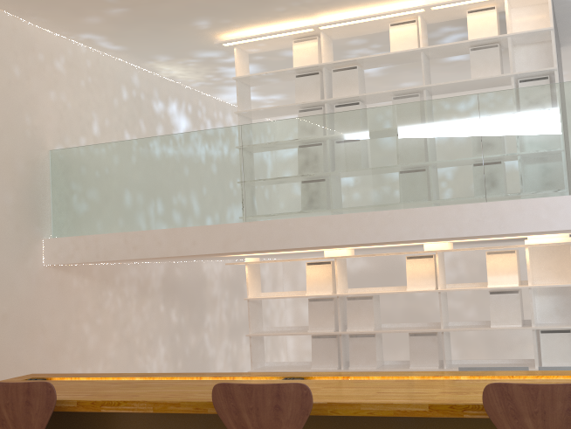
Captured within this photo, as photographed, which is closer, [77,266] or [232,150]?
[232,150]

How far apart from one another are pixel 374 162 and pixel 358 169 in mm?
130

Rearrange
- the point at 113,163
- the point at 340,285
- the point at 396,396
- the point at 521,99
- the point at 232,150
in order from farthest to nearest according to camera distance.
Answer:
the point at 340,285 > the point at 113,163 > the point at 232,150 > the point at 521,99 > the point at 396,396

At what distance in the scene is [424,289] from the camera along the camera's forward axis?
656 centimetres

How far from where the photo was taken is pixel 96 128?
7.38 metres

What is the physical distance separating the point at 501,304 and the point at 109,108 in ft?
13.5

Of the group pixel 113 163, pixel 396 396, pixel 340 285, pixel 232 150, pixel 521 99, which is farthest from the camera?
pixel 340 285

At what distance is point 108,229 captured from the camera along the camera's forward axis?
644 cm

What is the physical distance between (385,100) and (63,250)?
123 inches

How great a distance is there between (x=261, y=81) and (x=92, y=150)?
1807mm

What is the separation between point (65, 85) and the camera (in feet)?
22.9

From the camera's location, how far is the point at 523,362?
653 cm

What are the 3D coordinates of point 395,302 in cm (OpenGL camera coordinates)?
(154, -123, -1083)

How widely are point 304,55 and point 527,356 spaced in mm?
5413

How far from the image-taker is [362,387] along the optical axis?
3.10m

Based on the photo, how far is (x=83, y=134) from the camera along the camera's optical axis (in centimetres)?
718

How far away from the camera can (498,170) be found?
5291 millimetres

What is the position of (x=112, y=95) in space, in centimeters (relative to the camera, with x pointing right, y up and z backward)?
(-172, 118, -767)

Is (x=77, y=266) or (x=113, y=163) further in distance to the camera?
(x=77, y=266)

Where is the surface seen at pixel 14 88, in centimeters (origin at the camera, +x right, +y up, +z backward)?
(-223, 103, -635)

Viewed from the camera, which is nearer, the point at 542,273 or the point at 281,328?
the point at 542,273

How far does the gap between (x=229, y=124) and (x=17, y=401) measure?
7.23 meters

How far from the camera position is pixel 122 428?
157 inches
